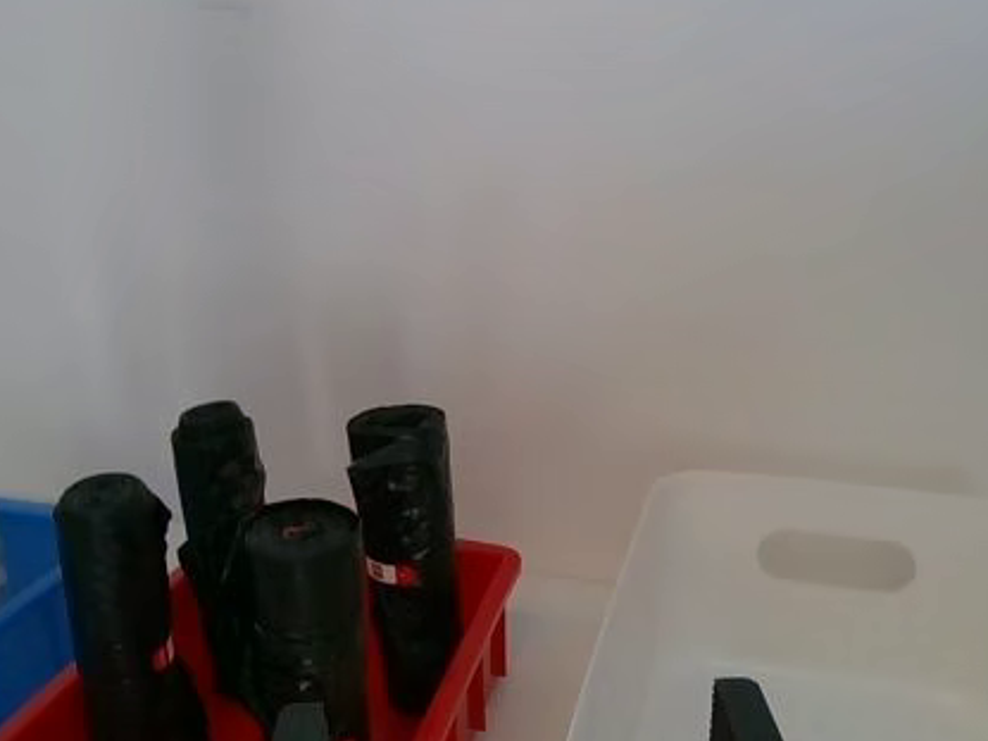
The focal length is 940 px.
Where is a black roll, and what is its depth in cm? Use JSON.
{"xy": [398, 444], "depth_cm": 42.5}
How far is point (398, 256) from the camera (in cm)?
57.1
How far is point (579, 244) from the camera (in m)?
0.537
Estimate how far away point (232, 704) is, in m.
0.497
